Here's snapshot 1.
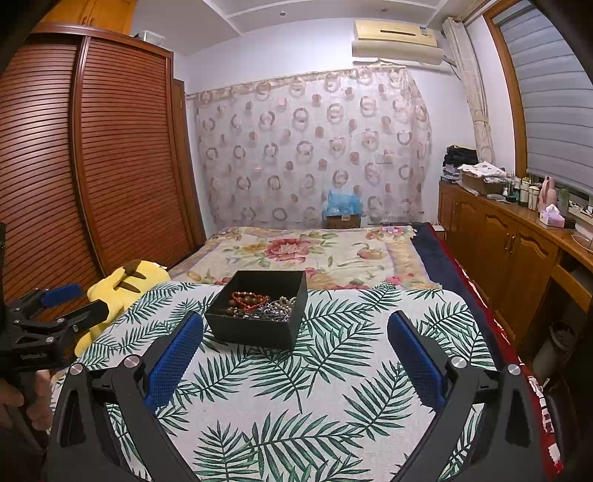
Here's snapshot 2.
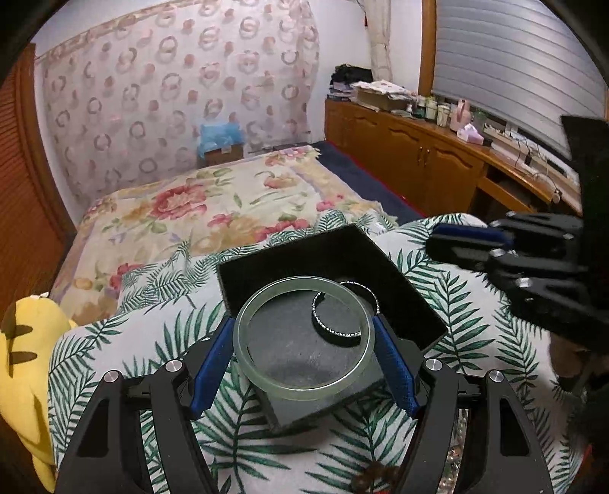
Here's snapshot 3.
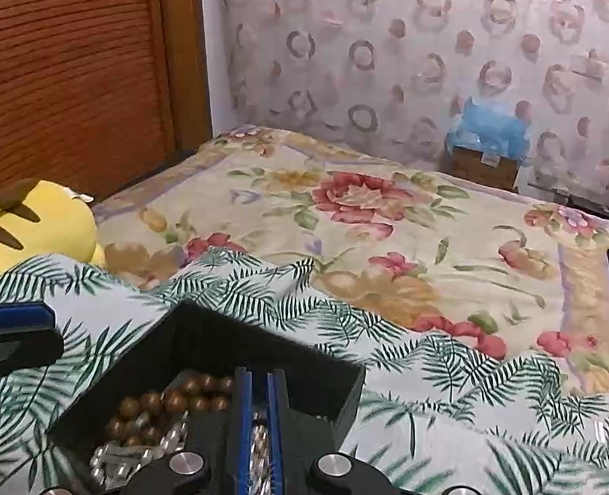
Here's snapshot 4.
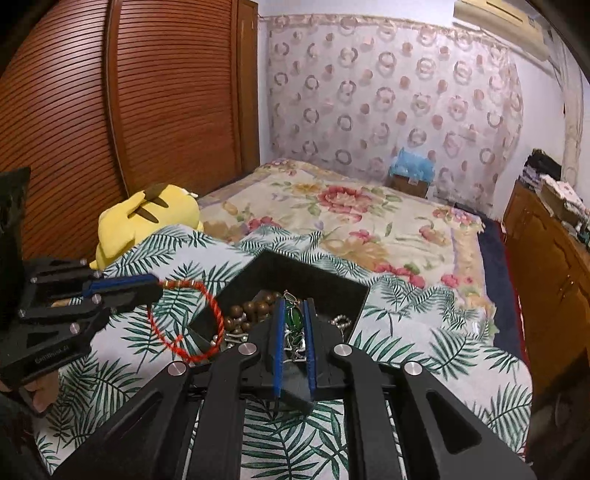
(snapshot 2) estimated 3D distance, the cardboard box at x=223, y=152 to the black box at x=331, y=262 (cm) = 164.2
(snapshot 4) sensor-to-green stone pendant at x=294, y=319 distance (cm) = 21.3
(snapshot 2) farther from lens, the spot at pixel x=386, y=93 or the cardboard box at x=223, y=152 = cardboard box at x=223, y=152
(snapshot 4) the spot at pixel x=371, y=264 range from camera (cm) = 71.4
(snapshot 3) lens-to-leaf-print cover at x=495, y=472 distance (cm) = 20.8
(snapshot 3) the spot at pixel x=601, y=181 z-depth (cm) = 156.5
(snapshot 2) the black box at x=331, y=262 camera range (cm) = 21.8
